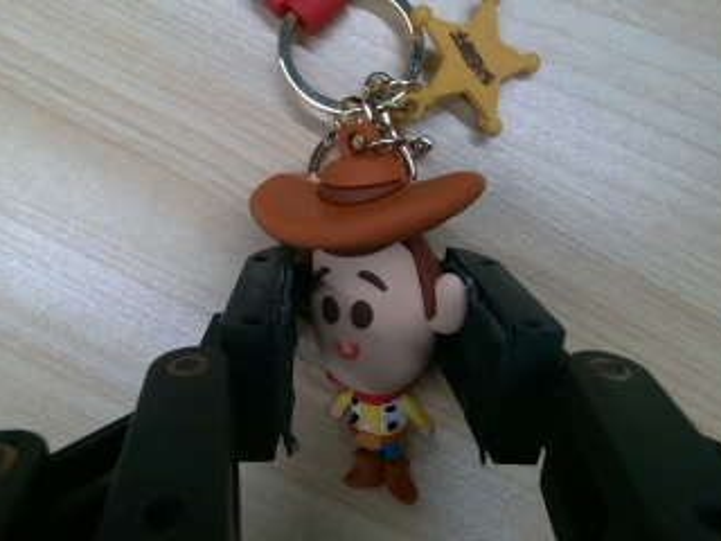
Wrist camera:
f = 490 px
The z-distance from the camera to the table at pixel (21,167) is 10 centimetres.
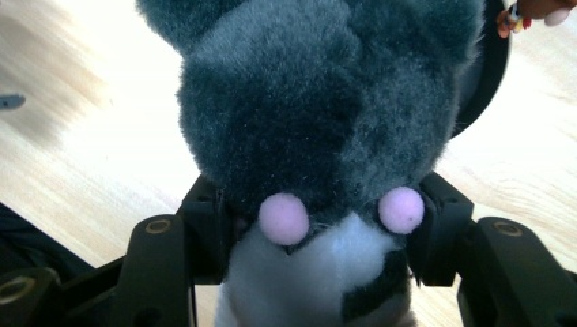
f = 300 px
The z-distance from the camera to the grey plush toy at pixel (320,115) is 6 centimetres.
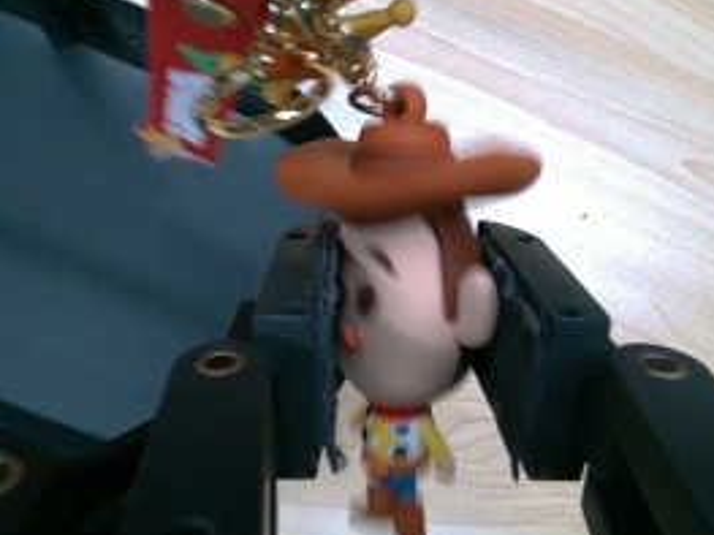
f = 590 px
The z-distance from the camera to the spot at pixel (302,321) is 8 centimetres.
